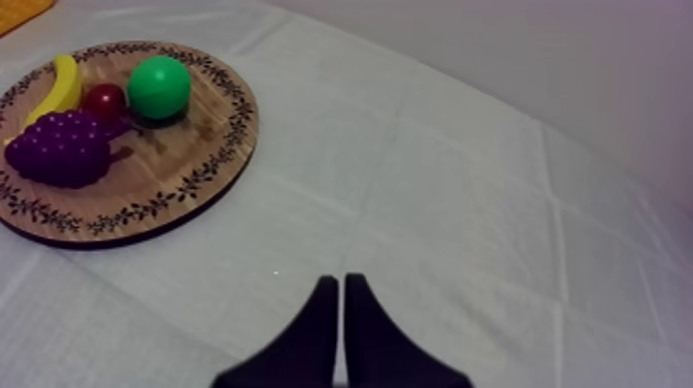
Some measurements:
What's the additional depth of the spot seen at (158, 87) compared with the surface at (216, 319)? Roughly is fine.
About 8 cm.

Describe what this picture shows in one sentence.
A dark two-fingered gripper points over a table with a pale cloth, where a round wooden board with a leafy border holds toy-like fruit and a green ball-shaped object.

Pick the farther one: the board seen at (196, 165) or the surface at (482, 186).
The surface at (482, 186).

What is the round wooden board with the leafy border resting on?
A pale tablecloth

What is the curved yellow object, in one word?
Banana

